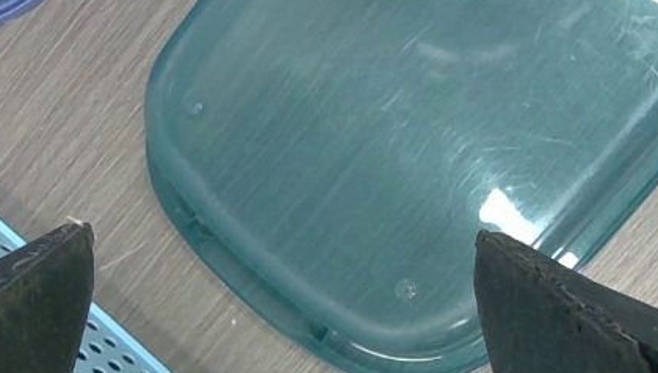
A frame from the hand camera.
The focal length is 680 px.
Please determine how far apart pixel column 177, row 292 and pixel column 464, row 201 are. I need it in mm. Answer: It comes to 193 mm.
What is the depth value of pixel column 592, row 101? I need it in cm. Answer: Around 27.8 cm.
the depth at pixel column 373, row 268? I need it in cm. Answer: Somewhere near 29.3 cm.
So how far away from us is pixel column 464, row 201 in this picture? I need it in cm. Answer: About 28.6 cm from the camera.
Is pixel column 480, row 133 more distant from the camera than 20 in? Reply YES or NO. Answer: NO
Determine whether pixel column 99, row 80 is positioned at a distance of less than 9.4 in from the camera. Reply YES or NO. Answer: NO
